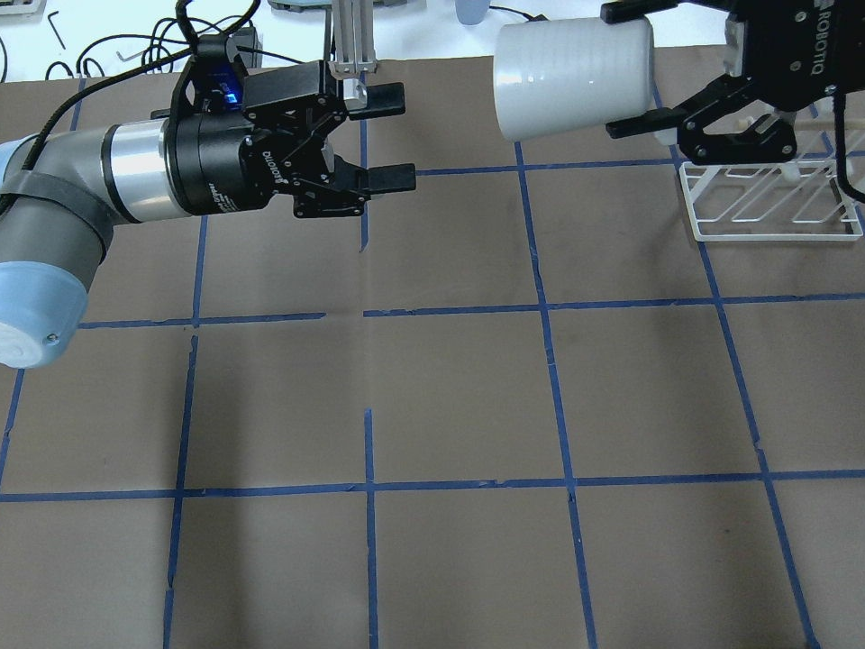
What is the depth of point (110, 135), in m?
0.461
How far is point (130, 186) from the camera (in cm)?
45.9
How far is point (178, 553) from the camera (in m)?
0.766
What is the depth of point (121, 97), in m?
1.084
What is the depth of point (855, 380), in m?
0.806
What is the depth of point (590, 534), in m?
0.747
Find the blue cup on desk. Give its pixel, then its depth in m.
(470, 13), 1.189 m
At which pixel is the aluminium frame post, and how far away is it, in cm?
(354, 24), 97.8 cm
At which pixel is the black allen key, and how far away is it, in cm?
(50, 17), 129.0 cm
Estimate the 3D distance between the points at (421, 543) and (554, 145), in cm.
63.5
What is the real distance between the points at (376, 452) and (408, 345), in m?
0.154
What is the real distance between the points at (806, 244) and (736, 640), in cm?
55.2
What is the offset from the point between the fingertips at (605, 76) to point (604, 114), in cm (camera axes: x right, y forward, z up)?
-0.2, -0.4, -2.4
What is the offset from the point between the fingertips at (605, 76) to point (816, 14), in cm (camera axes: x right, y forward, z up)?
9.8, -4.1, 1.7
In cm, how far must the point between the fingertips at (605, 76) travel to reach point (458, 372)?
50.7
